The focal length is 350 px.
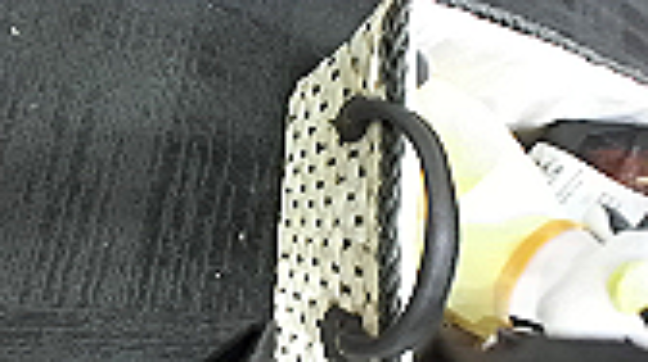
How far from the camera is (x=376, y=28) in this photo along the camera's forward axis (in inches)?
8.04

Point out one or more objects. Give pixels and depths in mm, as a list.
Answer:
- basket [333, 202]: 238 mm

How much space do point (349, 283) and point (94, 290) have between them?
19.7 cm

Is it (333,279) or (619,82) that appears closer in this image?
(333,279)

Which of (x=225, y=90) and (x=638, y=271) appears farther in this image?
(x=225, y=90)

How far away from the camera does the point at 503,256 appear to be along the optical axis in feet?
0.791

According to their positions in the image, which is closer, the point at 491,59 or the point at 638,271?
the point at 638,271

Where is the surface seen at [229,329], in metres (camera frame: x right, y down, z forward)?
(-0.079, 0.122, 0.303)

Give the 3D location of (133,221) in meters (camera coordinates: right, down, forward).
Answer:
(-0.150, 0.025, 0.278)

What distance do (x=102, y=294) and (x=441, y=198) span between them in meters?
0.262

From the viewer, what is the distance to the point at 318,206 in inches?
10.16

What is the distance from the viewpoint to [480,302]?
0.839 feet

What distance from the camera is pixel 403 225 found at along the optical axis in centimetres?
18.3

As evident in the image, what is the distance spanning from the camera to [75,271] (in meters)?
0.257

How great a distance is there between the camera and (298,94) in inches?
12.12

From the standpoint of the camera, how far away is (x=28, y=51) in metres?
0.258

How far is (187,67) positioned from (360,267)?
23.6 centimetres

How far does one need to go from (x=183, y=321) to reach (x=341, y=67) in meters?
0.239
